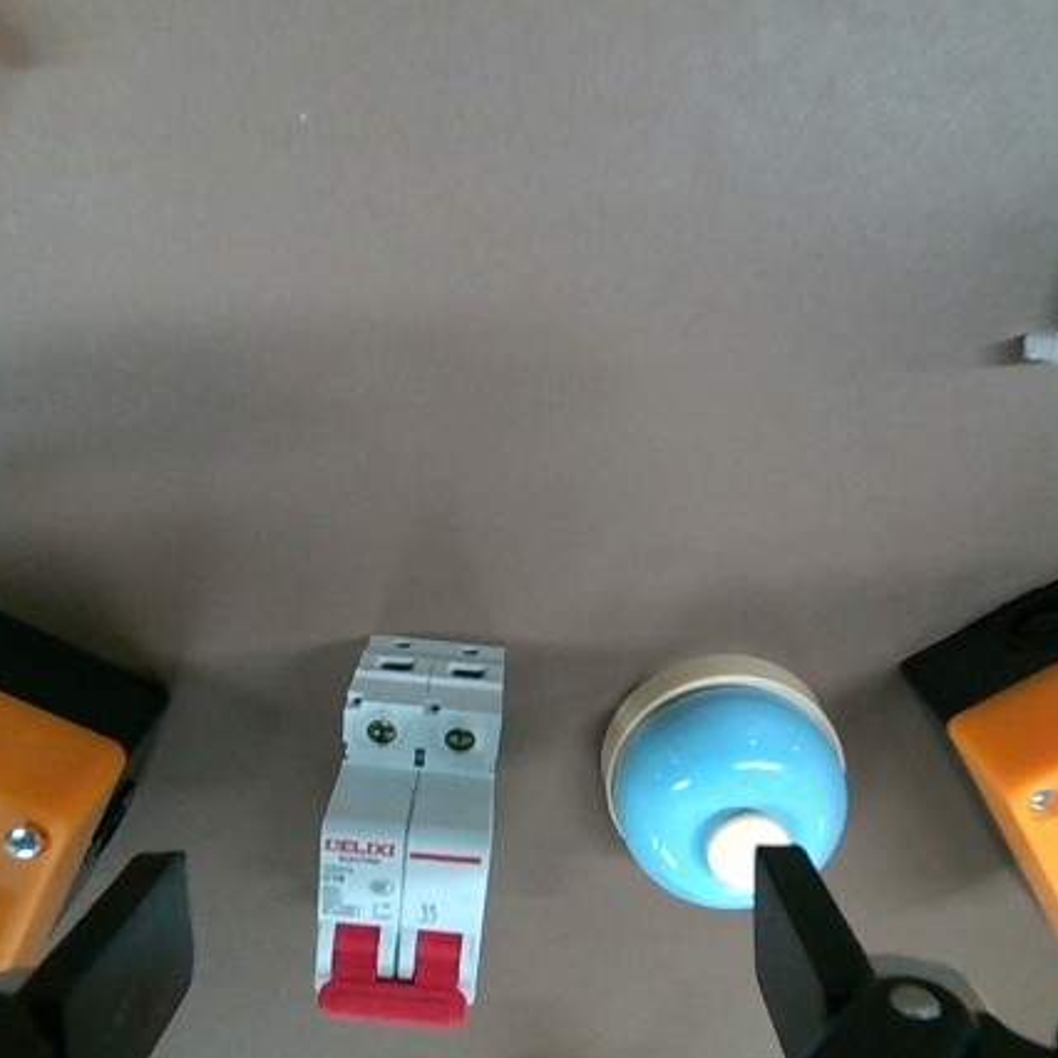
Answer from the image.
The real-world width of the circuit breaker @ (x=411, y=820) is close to 0.035 m.
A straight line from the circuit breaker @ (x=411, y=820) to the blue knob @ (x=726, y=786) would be 0.076 m long.
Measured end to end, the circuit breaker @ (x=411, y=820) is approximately 0.088 m.
